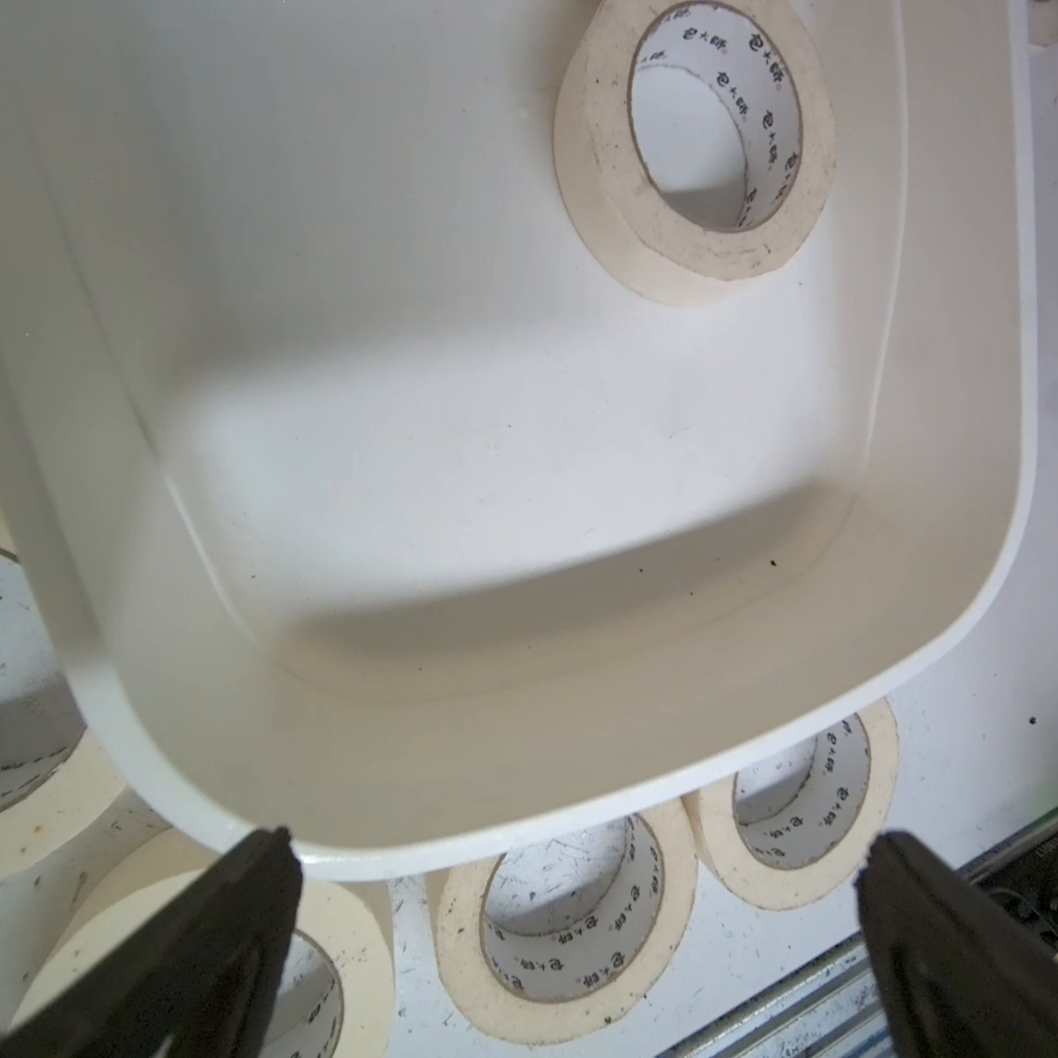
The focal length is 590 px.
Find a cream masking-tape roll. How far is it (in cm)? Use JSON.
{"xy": [546, 982], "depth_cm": 25.4}
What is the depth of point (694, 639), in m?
0.263
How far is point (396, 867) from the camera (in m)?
0.160
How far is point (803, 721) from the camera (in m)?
0.205
